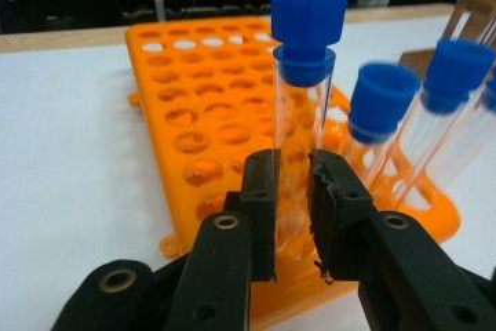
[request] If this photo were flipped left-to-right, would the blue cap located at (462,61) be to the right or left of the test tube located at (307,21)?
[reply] left
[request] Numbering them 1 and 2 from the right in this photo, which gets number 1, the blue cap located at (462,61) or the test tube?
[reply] the blue cap
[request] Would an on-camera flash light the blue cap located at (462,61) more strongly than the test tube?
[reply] no
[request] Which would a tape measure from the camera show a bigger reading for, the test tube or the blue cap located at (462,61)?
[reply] the blue cap
